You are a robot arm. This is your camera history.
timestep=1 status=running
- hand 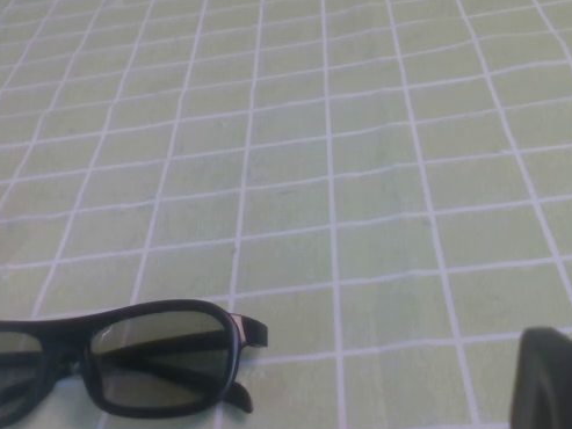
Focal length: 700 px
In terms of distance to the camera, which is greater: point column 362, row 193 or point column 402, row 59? Depth comparison of point column 362, row 193 and point column 402, row 59: the farther is point column 402, row 59.
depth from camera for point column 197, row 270 The range from the camera to point column 197, row 270 is 35.8 cm.
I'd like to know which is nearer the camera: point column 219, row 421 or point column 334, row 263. Of point column 219, row 421 and point column 334, row 263, the shallower in depth is point column 219, row 421.
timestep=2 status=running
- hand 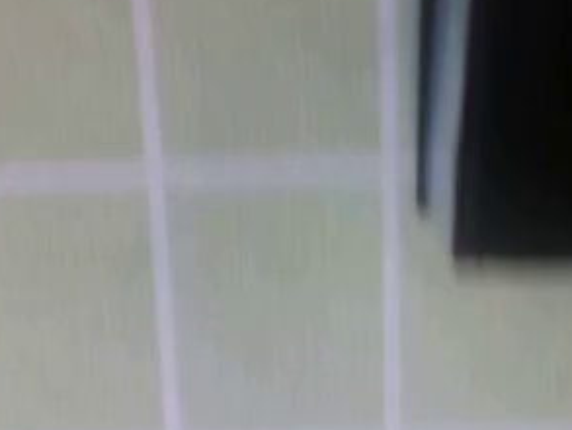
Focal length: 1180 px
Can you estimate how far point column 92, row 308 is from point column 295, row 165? Point column 295, row 165 and point column 92, row 308 are 4.7 cm apart.
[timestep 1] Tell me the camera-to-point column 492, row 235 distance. Along the camera's viewing axis, point column 492, row 235 is 33.8 cm out.
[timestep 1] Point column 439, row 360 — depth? The estimated depth of point column 439, row 360 from the camera is 28.7 cm.
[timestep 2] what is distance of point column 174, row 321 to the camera The distance between the lens and point column 174, row 321 is 21.7 cm.
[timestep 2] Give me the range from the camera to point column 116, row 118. Point column 116, row 118 lies at roughly 20.2 cm from the camera.
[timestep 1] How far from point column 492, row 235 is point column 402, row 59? Point column 402, row 59 and point column 492, row 235 are 19.1 cm apart.
